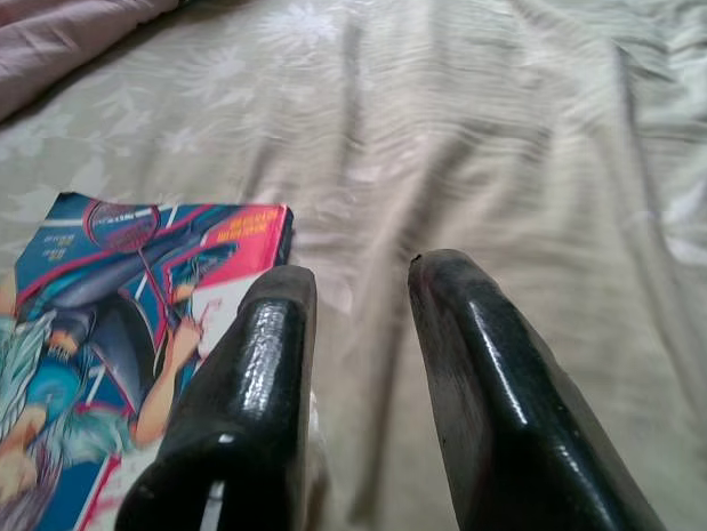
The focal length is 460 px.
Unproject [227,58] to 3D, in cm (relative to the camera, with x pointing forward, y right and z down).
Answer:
(38.9, -10.9, -17.9)

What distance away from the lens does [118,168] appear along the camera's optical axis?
0.30 m

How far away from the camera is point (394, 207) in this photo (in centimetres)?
27.3

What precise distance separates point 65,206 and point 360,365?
0.19m

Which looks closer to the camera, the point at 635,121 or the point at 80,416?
the point at 80,416

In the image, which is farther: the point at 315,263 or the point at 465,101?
the point at 465,101

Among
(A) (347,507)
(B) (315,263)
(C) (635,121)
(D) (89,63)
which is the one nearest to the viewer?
(A) (347,507)

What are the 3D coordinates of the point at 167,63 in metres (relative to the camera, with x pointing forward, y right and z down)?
(0.385, -0.160, -0.173)

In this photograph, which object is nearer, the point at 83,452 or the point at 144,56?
the point at 83,452

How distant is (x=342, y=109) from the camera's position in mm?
340

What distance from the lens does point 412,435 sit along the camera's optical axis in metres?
0.19

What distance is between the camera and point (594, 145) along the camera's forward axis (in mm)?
306

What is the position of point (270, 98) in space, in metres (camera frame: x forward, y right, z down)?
(0.351, -0.065, -0.130)

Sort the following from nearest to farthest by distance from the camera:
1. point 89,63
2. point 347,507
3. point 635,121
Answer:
point 347,507
point 635,121
point 89,63

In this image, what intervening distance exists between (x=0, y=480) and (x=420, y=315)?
0.18 m

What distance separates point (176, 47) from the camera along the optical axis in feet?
1.32

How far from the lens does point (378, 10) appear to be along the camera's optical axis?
0.44m

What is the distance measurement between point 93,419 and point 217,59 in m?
0.32

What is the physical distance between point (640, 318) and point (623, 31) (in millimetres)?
316

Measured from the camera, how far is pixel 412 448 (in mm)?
188

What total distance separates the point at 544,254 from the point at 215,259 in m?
0.18

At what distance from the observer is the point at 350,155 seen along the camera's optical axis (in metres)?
0.30

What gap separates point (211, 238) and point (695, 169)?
1.006 feet
